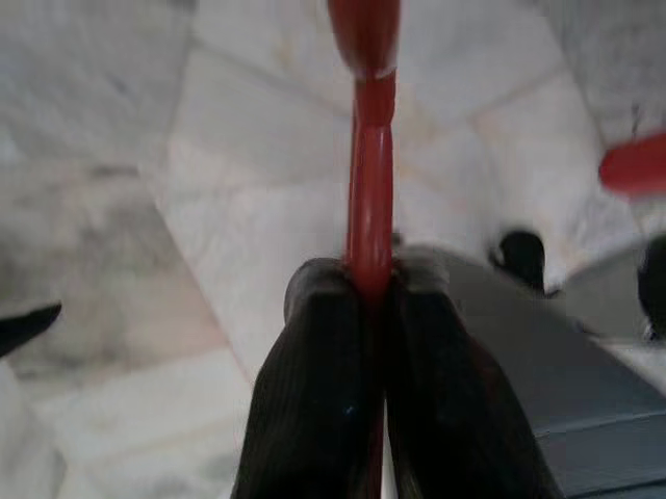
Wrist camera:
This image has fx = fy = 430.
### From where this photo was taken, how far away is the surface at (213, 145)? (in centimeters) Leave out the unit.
60.4

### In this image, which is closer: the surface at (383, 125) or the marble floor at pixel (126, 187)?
surface at (383, 125)

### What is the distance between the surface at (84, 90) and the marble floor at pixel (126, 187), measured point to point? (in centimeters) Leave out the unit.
14.8

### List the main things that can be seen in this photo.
A gripper, a long rod, a stone floor, a smooth grey object and a rounded object at the right edge.

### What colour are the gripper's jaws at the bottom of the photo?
The gripper's jaws are black.

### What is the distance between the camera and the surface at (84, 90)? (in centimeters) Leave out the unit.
59.9

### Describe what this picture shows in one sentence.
A gripper holds a long, glossy rod above a floor of pale, irregular stone pieces, with a smooth grey object at the lower right.

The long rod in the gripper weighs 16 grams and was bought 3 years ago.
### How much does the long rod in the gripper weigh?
The rod weighs 16 grams.

